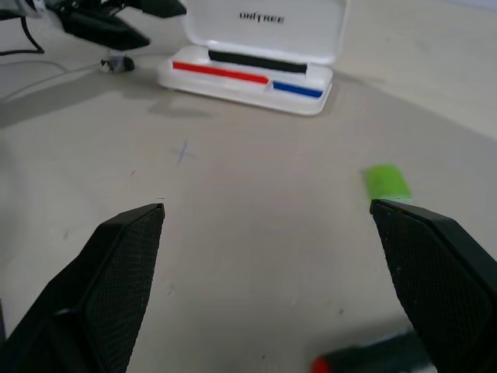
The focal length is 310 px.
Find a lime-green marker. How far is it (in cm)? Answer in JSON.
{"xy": [385, 182], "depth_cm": 23.6}
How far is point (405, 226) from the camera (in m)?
0.082
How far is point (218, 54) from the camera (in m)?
0.382
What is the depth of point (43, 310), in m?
0.054
